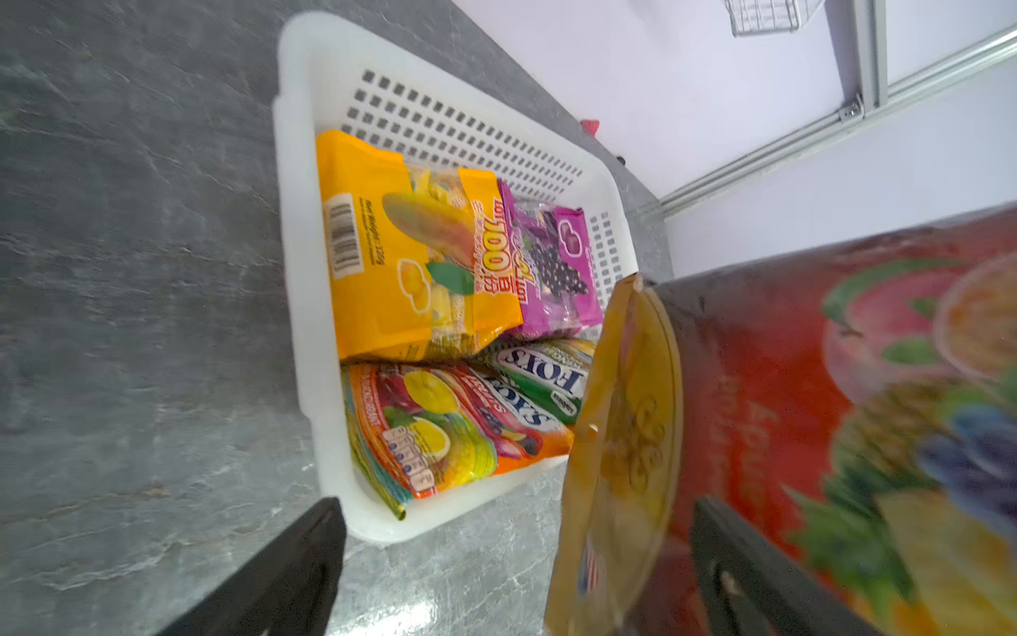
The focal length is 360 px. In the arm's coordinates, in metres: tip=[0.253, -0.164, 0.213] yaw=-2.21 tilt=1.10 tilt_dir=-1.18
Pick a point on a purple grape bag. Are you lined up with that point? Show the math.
Purple grape bag: pixel (552, 263)
Spot straight below the gripper: (361, 499)
Gap right in the image: about 0.184 m
Gap up in the image: about 0.199 m
Image right, in the arm's axes = (cos(yaw), sin(yaw)) = (cos(-2.21), sin(-2.21)) = (-0.597, -0.803)
Image up, in the arm's axes = (-sin(yaw), cos(yaw)) = (0.803, -0.597)
Move = gap right * image right + gap up * image up = 0.184 * (-0.597, -0.803) + 0.199 * (0.803, -0.597) = (0.050, -0.267) m
Goal = tip + move = (0.253, -0.164) + (0.050, -0.267) = (0.303, -0.431) m
Distance to move = sqrt(0.050^2 + (-0.267)^2) = 0.272 m
Lined up (within 0.02 m)? 0.272 >= 0.02, so no
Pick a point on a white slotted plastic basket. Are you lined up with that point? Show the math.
White slotted plastic basket: pixel (355, 85)
Spot straight below the gripper: (361, 499)
Gap right in the image: about -0.036 m
Gap up in the image: about 0.224 m
Image right, in the arm's axes = (cos(yaw), sin(yaw)) = (cos(-2.21), sin(-2.21)) = (-0.597, -0.803)
Image up, in the arm's axes = (-sin(yaw), cos(yaw)) = (0.803, -0.597)
Move = gap right * image right + gap up * image up = -0.036 * (-0.597, -0.803) + 0.224 * (0.803, -0.597) = (0.201, -0.105) m
Goal = tip + move = (0.253, -0.164) + (0.201, -0.105) = (0.454, -0.269) m
Distance to move = sqrt(0.201^2 + (-0.105)^2) = 0.227 m
Lined up (within 0.02 m)? 0.227 >= 0.02, so no
